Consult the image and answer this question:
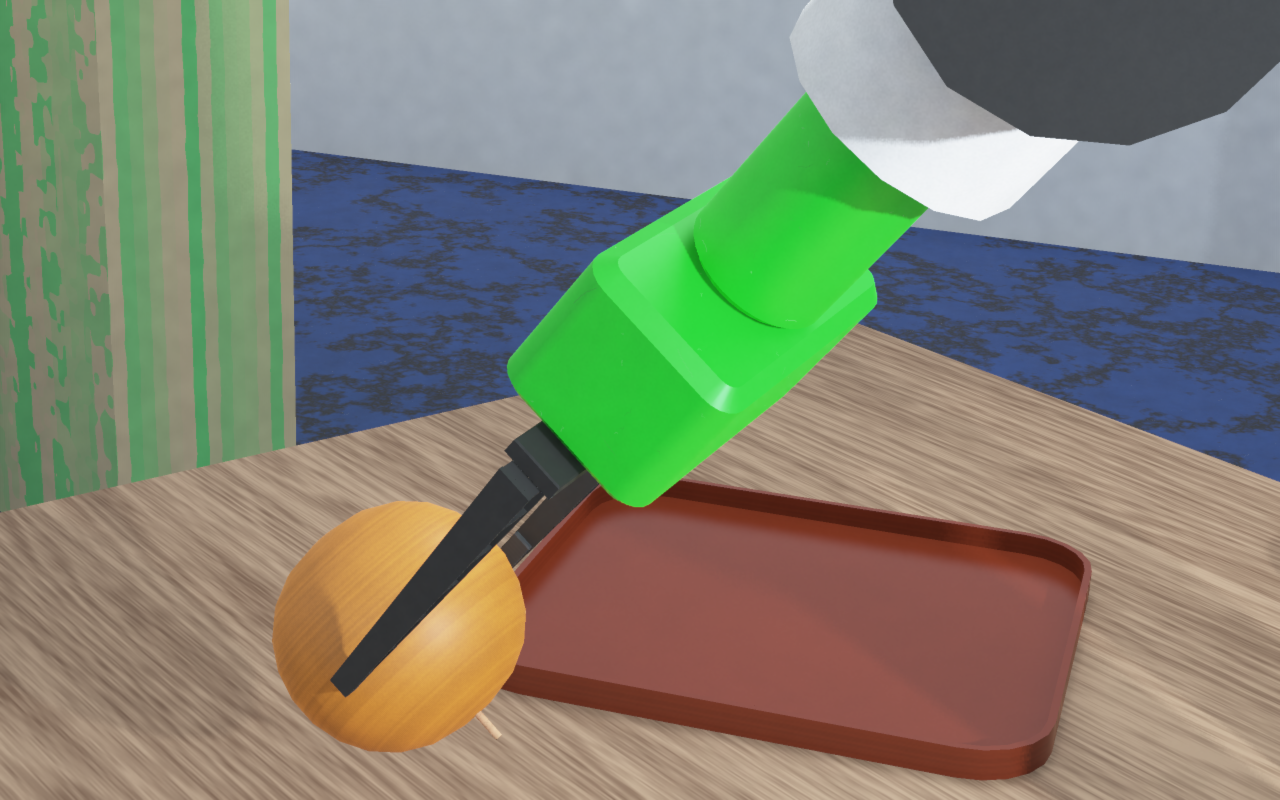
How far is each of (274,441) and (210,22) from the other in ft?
1.59

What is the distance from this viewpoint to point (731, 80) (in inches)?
157.18

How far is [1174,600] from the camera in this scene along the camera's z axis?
2.917 feet

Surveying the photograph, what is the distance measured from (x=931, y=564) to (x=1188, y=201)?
3047 mm

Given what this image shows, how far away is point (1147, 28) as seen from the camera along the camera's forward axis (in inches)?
15.94

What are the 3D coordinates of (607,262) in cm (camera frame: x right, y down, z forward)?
(-0.8, -3.4, 49.8)

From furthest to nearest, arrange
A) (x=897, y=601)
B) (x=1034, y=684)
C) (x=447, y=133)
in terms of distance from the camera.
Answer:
(x=447, y=133) > (x=897, y=601) > (x=1034, y=684)

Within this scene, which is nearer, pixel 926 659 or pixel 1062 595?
pixel 926 659

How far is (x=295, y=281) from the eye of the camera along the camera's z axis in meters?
3.45

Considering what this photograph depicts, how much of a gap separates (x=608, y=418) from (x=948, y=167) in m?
0.11

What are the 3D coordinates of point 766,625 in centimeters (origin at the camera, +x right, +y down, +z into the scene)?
(5.3, 9.4, 84.2)

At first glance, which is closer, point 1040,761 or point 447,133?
point 1040,761

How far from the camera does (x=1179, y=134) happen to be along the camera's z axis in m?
3.75

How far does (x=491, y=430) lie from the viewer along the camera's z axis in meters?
1.05

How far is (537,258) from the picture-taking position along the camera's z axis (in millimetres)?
3645

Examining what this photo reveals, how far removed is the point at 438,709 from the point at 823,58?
0.26m

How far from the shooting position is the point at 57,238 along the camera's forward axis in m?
2.19
